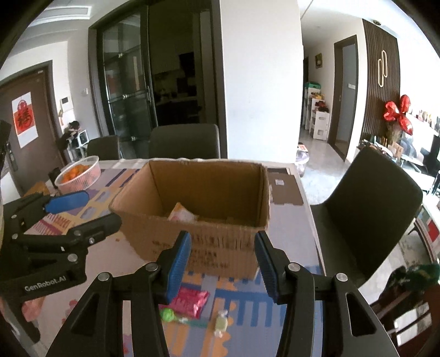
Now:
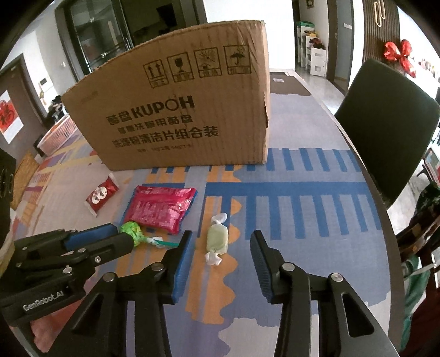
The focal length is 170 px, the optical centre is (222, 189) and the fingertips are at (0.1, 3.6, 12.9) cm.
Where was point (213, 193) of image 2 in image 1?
[220, 296]
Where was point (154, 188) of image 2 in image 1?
[182, 288]
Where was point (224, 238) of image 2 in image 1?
[225, 324]
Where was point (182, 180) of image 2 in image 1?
[199, 283]
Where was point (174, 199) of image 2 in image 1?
[196, 298]
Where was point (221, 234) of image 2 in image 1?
[223, 322]
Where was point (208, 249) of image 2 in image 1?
[215, 329]
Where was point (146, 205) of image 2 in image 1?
[178, 299]
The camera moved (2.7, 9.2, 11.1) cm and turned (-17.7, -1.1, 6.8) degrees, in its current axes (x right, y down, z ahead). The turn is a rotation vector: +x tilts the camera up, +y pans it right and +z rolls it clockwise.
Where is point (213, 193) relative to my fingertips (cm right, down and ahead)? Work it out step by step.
In image 1: (220, 296)
Lens distortion: too large to triangulate
Depth ≈ 17.6 cm
Right of the camera = (x − centre x) × depth ÷ focal length = (213 − 222) × 17.6 ÷ 170 = -0.9 cm
Down from the camera = (y − centre y) × depth ÷ focal length = (193 − 189) × 17.6 ÷ 170 = 0.4 cm
From the fingertips = (right, down, depth) − fingertips = (-0.9, 0.4, 17.6) − (0.1, 3.6, 12.9) = (-1.0, -3.2, 4.7) cm
Would the fingertips close on that exact spot? no
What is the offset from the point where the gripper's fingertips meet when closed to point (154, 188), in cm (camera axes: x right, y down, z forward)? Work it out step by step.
In image 1: (182, 288)
Lens distortion: large, but it has little effect on this depth
Without the rotation = (182, 288) rotated by (17.7, 1.1, -6.8) degrees = (198, 230)
Shift in x = 198 − 154 = 44 px
Pixels from centre = 198 − 222 = -24 px
Depth = (focal length × move right − pixels from centre × move ahead) ÷ shift = (170 × 2.7 − (-24) × 11.1) ÷ 44 = (459 − (-266.4)) ÷ 44 = 725.4 ÷ 44 = 16.5 cm
Right of the camera ≈ -7.0 cm
Down from the camera ≈ -0.1 cm
From the fingertips = (right, down, depth) − fingertips = (-7.0, -0.1, 16.5) − (0.1, 3.6, 12.9) = (-7.1, -3.7, 3.6) cm
Would the fingertips close on that exact spot? no
